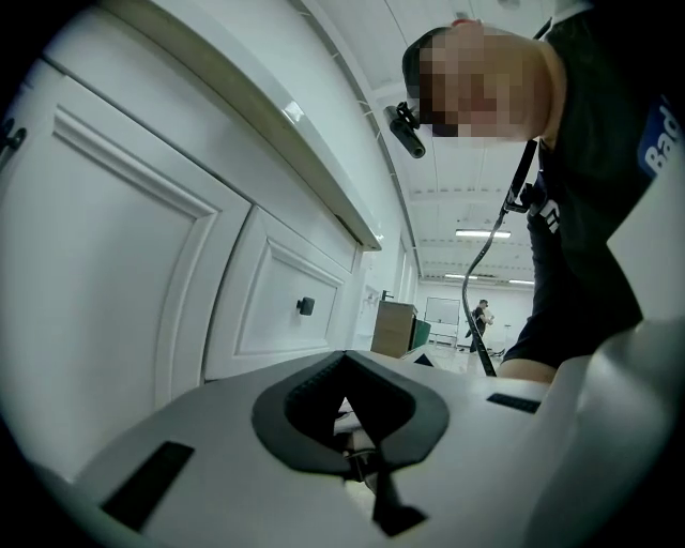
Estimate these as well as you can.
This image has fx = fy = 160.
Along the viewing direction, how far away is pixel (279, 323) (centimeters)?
23.3
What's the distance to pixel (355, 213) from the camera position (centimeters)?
33.3
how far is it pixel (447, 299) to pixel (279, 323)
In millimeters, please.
6008
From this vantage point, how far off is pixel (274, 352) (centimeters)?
21.9
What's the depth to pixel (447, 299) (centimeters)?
493.5
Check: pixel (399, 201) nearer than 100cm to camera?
no
